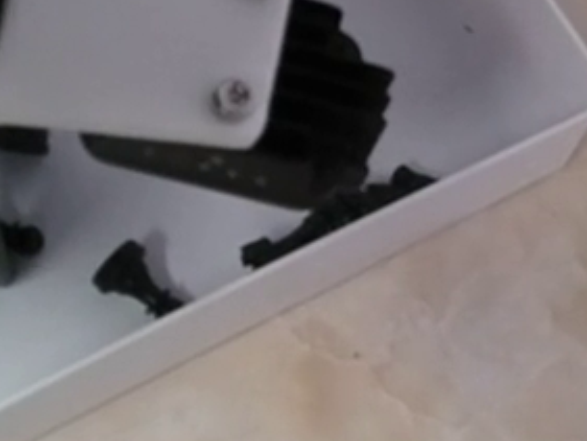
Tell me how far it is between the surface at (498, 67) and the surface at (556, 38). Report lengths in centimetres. 3.0 centimetres
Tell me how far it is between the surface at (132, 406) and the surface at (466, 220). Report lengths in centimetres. 10.1 centimetres
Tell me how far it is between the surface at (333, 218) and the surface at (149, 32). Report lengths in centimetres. 10.5 centimetres
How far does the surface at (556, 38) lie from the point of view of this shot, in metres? 0.273 metres
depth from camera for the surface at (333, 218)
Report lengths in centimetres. 27.1 centimetres
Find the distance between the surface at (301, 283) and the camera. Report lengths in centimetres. 26.4 centimetres
